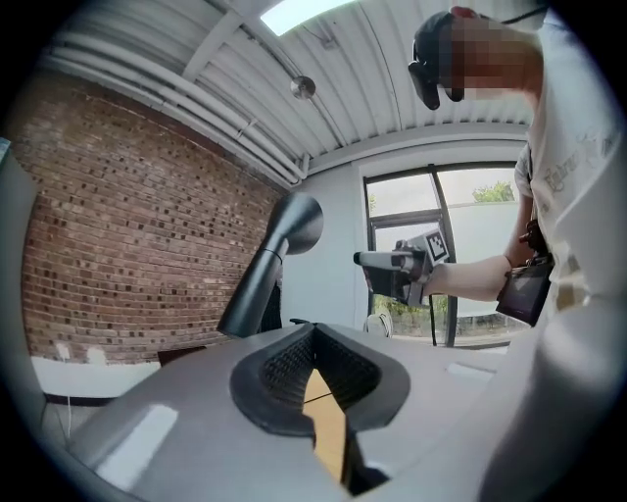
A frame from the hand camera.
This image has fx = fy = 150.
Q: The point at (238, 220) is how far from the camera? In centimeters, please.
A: Depth: 152.0 centimeters.
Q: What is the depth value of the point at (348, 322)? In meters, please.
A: 1.497 meters or so.
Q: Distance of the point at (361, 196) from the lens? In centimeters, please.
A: That's 165.1 centimeters.
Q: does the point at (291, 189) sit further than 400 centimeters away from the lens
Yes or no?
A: No
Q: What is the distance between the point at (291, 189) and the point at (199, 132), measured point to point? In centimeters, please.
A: That's roughly 152.1 centimeters.
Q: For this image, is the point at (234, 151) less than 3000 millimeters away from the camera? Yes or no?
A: Yes
